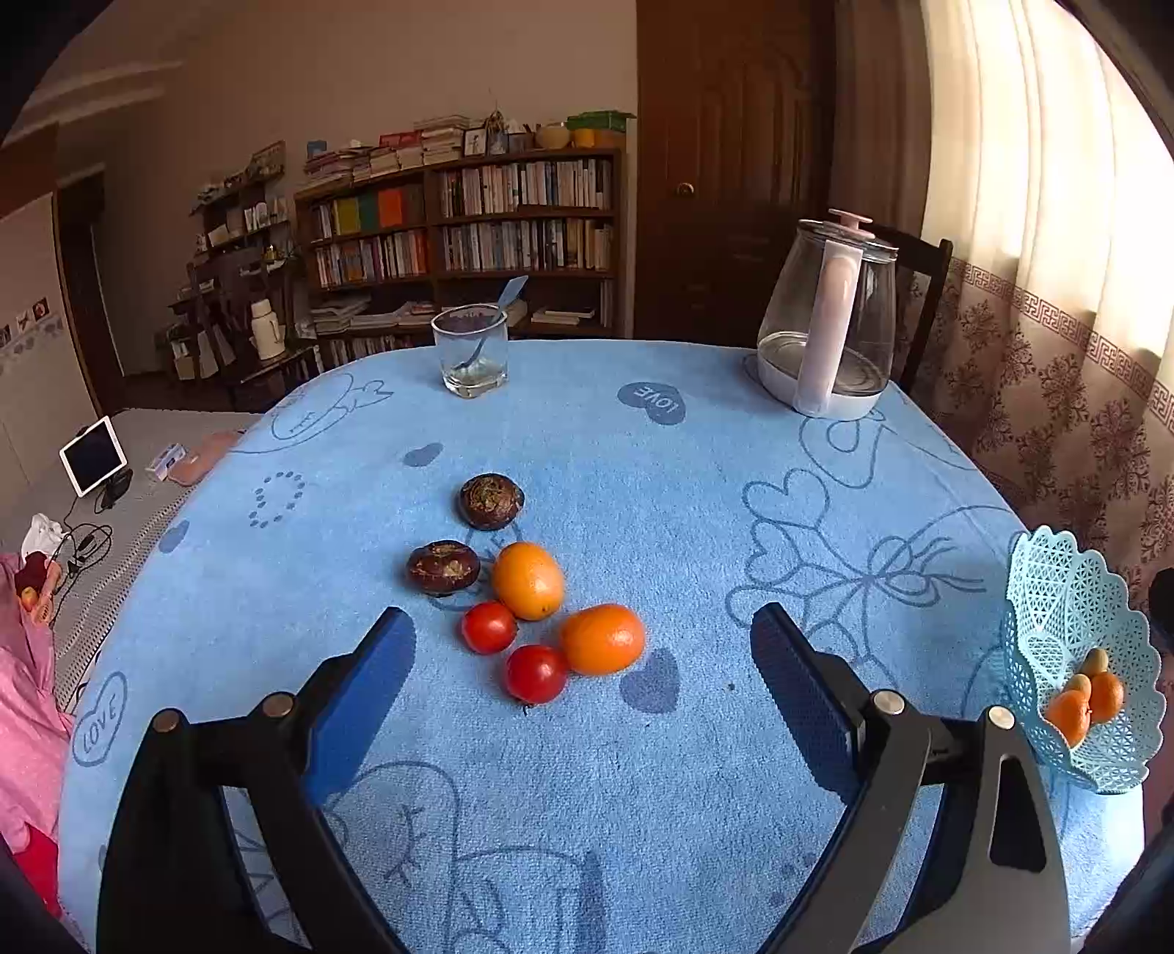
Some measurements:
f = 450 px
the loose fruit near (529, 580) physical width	4.4 centimetres
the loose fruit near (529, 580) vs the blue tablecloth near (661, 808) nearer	The blue tablecloth
